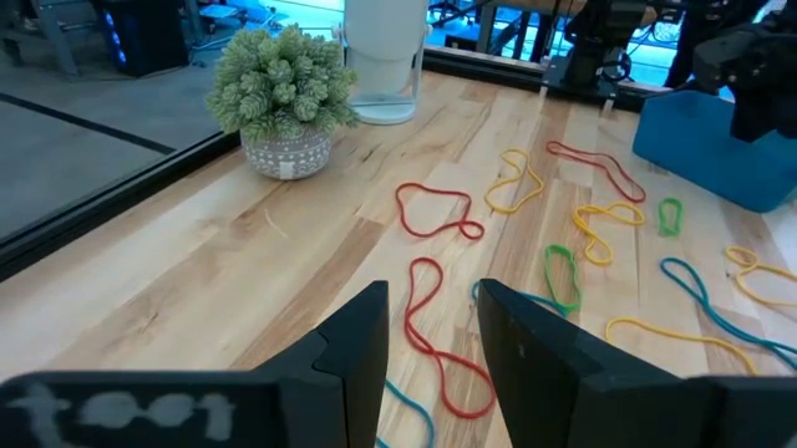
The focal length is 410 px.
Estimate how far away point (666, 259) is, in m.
0.369
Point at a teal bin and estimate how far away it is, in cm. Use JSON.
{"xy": [742, 169], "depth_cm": 44.0}
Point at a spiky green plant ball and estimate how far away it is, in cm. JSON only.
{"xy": [283, 81], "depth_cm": 35.3}
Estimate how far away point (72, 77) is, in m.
2.758
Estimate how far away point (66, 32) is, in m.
2.798
